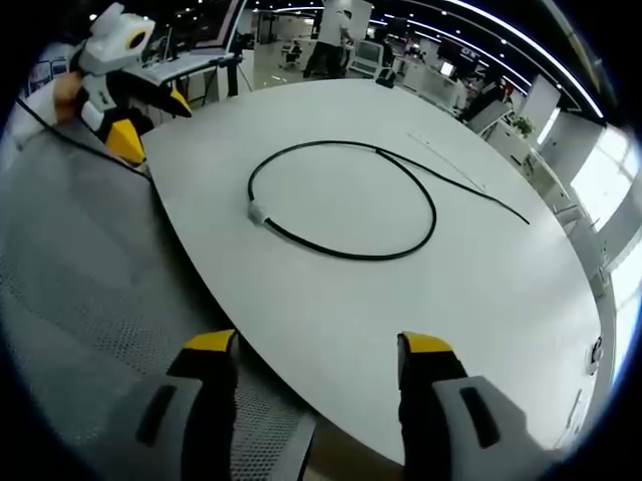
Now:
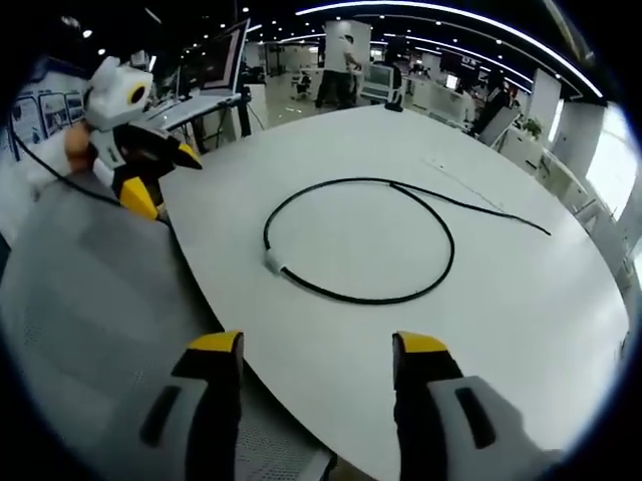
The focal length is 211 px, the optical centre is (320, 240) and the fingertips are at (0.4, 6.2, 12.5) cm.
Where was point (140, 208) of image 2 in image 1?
[127, 148]
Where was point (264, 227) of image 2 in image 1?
[248, 180]
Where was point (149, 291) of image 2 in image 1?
[127, 242]
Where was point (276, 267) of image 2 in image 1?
[259, 218]
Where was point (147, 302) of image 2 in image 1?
[125, 253]
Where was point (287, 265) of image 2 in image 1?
[270, 216]
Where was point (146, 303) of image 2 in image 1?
[124, 254]
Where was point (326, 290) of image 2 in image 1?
[310, 242]
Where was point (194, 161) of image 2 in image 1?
[184, 109]
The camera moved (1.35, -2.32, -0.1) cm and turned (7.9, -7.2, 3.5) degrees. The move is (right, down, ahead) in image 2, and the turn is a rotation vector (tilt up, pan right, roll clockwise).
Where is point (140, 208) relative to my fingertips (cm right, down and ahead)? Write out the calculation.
Same point in image 1: (127, 148)
Lens distortion: too large to triangulate
Depth ≈ 14.2 cm
Right of the camera ≈ -16.8 cm
Down from the camera ≈ -2.9 cm
From the fingertips = (right, down, depth) - fingertips = (-16.8, -2.9, 14.2) - (0.4, 6.2, 12.5) = (-17.2, -9.1, 1.7) cm
Between the fingers? no
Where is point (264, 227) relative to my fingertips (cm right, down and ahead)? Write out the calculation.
Same point in image 1: (248, 180)
Lens distortion: too large to triangulate
Depth ≈ 31.0 cm
Right of the camera ≈ -8.5 cm
Down from the camera ≈ -1.9 cm
From the fingertips = (right, down, depth) - fingertips = (-8.5, -1.9, 31.0) - (0.4, 6.2, 12.5) = (-8.9, -8.1, 18.5) cm
Between the fingers? no
